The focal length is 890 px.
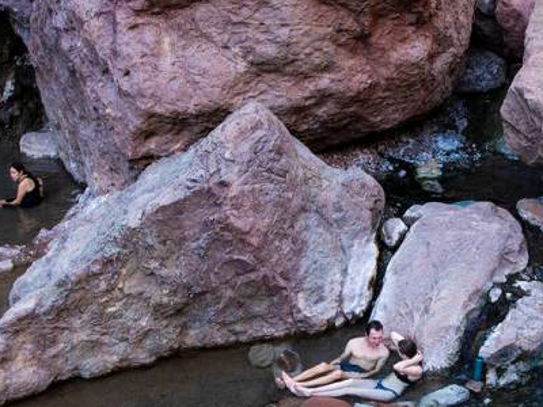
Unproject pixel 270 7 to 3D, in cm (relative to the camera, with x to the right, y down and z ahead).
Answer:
(1, -177, 817)

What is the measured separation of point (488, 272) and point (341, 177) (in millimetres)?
1510

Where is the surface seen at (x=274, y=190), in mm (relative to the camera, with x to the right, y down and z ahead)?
(37, -101, 7116)

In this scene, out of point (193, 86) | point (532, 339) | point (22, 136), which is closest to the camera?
point (532, 339)

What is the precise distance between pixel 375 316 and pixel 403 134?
3035mm

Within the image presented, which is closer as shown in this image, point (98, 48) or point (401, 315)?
point (401, 315)

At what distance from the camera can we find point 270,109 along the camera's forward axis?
8.37 meters

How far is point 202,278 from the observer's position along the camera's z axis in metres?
7.02

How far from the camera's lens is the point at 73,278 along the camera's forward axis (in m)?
6.80

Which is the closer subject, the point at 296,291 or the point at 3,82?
the point at 296,291

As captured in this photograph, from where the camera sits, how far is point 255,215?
699cm

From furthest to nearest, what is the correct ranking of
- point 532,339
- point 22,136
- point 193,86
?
point 22,136 → point 193,86 → point 532,339

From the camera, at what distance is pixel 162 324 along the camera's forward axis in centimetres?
701

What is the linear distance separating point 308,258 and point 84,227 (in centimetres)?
185

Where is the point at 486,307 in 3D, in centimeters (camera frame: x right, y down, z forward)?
(169, 82, 687)

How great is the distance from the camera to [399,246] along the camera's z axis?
7.69 m

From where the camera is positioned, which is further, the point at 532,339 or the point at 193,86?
the point at 193,86

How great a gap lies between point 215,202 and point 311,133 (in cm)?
213

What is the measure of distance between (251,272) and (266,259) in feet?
0.48

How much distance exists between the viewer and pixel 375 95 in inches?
344

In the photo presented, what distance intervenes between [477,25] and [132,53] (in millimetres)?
3974

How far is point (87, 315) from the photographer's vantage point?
6.85 metres

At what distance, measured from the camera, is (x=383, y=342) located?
22.1 ft
